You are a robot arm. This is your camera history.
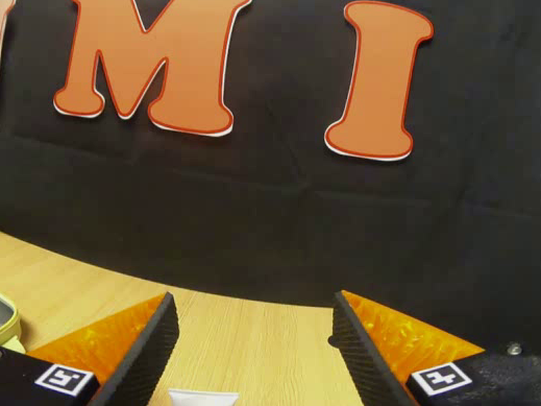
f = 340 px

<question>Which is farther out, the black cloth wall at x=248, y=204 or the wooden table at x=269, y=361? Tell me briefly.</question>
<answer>I think the black cloth wall.</answer>
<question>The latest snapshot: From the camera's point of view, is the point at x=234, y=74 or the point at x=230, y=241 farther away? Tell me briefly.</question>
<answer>Looks like the point at x=230, y=241.</answer>
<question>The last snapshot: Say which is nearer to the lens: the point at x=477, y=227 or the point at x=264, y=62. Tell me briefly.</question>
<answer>Going with the point at x=264, y=62.</answer>
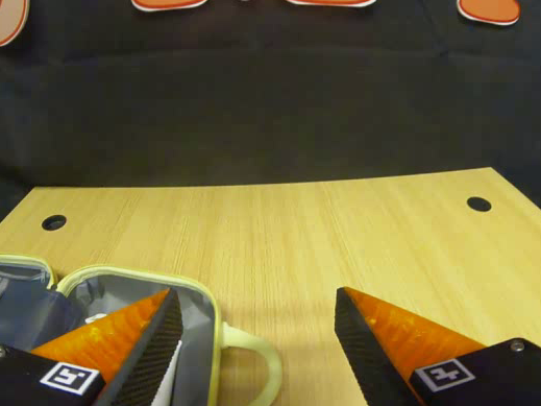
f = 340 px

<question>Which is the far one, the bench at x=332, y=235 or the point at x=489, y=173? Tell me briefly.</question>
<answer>The farther one is the point at x=489, y=173.</answer>
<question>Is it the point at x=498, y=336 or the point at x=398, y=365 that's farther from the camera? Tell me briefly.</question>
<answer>the point at x=498, y=336</answer>
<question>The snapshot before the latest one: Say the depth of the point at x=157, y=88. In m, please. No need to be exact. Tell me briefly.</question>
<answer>The point at x=157, y=88 sits about 0.51m away.</answer>
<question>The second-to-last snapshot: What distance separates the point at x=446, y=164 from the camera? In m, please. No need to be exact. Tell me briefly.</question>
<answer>Maybe 0.55m.</answer>
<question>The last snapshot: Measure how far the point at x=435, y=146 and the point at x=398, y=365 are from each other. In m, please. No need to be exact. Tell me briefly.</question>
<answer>It's about 0.63m.</answer>
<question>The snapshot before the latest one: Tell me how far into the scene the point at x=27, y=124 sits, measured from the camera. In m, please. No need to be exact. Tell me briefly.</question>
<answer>I'd say 0.54m.</answer>
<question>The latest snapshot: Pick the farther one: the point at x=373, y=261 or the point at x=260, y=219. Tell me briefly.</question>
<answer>The point at x=260, y=219 is more distant.</answer>
